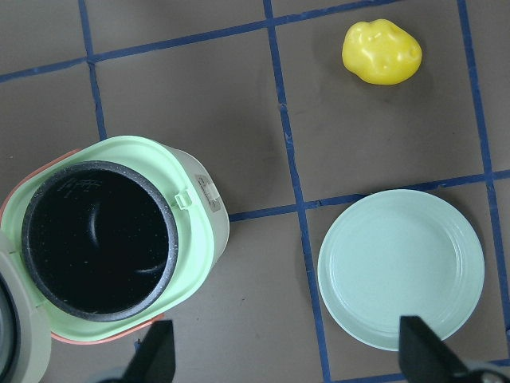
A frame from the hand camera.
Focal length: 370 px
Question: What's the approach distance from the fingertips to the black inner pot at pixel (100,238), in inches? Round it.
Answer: Around 11 inches

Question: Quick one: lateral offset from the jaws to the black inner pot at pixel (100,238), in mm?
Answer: Left by 195 millimeters

